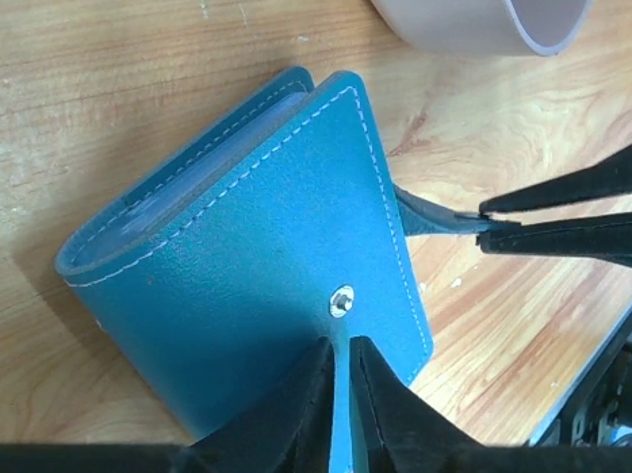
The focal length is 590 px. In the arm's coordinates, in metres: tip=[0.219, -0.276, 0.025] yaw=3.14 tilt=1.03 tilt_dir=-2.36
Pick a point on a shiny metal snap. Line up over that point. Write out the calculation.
Shiny metal snap: at (340, 299)
Spot straight below the gripper: (279, 326)
Offset right in the picture ≈ -0.003 m
Offset up in the picture ≈ 0.013 m
Picture right, in the arm's axes = (cos(yaw), sin(yaw)) = (cos(3.14), sin(3.14)) = (-1.000, 0.002)
Picture up, in the arm's axes = (-sin(yaw), cos(yaw)) = (-0.002, -1.000)
Move = offset right * picture right + offset up * picture up = -0.003 * (-1.000, 0.002) + 0.013 * (-0.002, -1.000) = (0.003, -0.013) m
Target = tip + move = (0.219, -0.276) + (0.003, -0.013) = (0.222, -0.289) m
Length of the move = sqrt(0.003^2 + (-0.013)^2) = 0.013 m
Lined up to begin with (within 0.02 m)? 0.013 < 0.02, so yes
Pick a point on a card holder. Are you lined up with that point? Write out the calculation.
Card holder: at (244, 260)
Spot straight below the gripper: (279, 326)
Offset right in the picture ≈ -0.032 m
Offset up in the picture ≈ 0.027 m
Picture right, in the arm's axes = (cos(yaw), sin(yaw)) = (cos(3.14), sin(3.14)) = (-1.000, 0.002)
Picture up, in the arm's axes = (-sin(yaw), cos(yaw)) = (-0.002, -1.000)
Move = offset right * picture right + offset up * picture up = -0.032 * (-1.000, 0.002) + 0.027 * (-0.002, -1.000) = (0.032, -0.027) m
Target = tip + move = (0.219, -0.276) + (0.032, -0.027) = (0.251, -0.303) m
Length of the move = sqrt(0.032^2 + (-0.027)^2) = 0.042 m
Lined up (within 0.02 m)? 0.042 >= 0.02, so no
